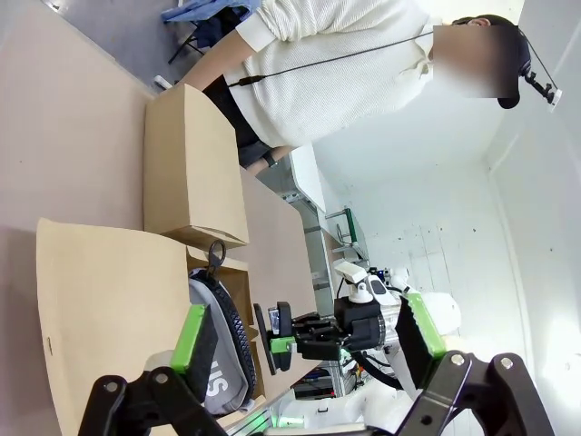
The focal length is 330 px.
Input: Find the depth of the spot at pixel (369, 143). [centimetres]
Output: Roughly 327.2cm.
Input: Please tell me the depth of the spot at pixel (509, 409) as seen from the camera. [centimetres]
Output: Somewhere near 7.2cm.
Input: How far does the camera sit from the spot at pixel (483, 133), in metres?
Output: I'd say 3.096m.
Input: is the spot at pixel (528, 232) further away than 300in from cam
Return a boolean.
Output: false
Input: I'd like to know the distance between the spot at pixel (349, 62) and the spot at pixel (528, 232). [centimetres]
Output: I'd say 293.6cm.
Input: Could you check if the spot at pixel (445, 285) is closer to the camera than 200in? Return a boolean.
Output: true
